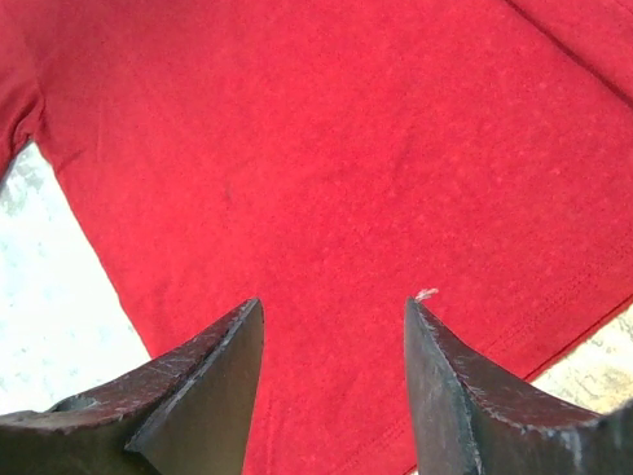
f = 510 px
What's the camera depth reading for point column 448, row 188 (cm)? Use a full sentence.
Along the camera's viewing axis, point column 448, row 188 is 29.5 cm out.

Could you estimate how far point column 339, row 183 is from the camera (cm)? Use a full sentence.
In this image, the depth of point column 339, row 183 is roughly 32.6 cm.

Find the depth of point column 533, row 14. Measure in cm. Use a full sentence.
The distance between the lens and point column 533, row 14 is 28.5 cm.

Quick one: point column 324, row 23 or point column 588, row 148, which is farther out from the camera? Use a full sentence.
Of point column 588, row 148 and point column 324, row 23, the more distant from the viewpoint is point column 324, row 23.

Range to point column 14, row 385 (cm)? Use a full sentence.
From the viewpoint of this photo, point column 14, row 385 is 42.1 cm away.

How far from the camera would you say point column 23, row 67 is (cm)? Use a full sentence.
In this image, the depth of point column 23, row 67 is roughly 47.6 cm.

